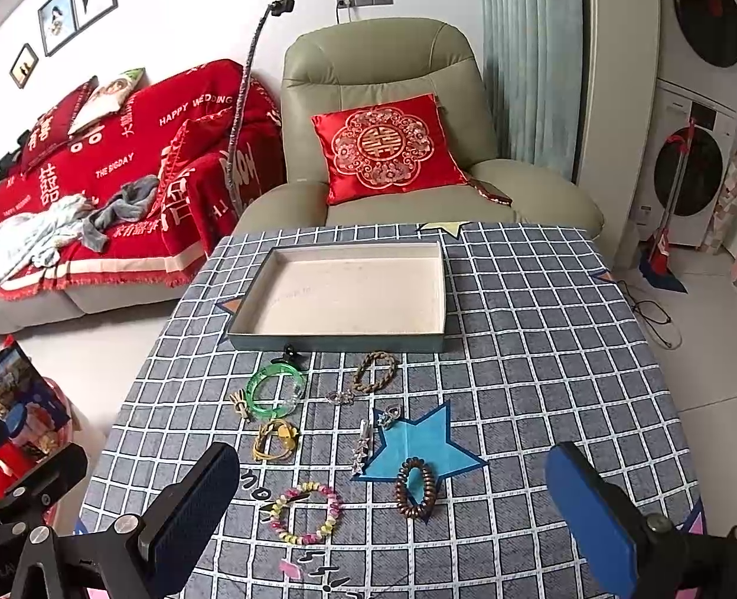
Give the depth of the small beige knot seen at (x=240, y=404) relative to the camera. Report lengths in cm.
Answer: 42.0
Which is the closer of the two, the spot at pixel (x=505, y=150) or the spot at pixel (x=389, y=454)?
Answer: spot at pixel (x=389, y=454)
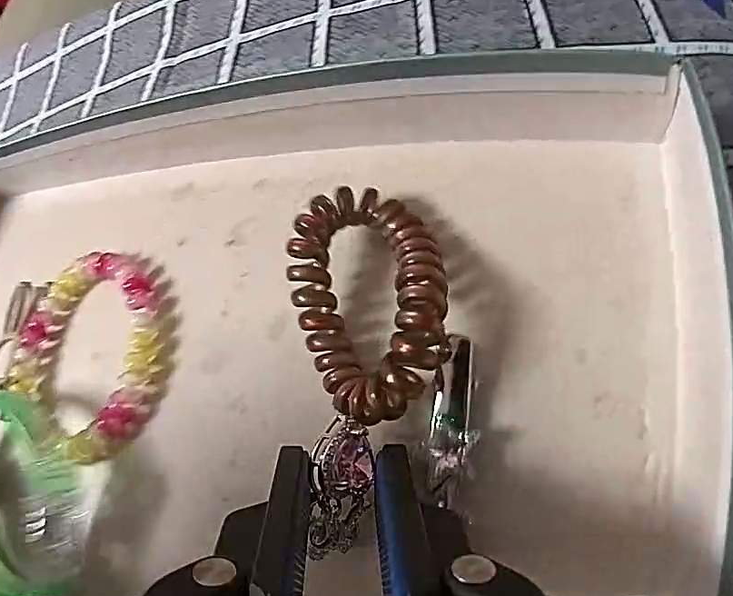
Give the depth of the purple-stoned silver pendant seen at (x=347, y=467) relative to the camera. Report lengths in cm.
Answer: 12.6
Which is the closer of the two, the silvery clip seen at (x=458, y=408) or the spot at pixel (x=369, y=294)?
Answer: silvery clip seen at (x=458, y=408)
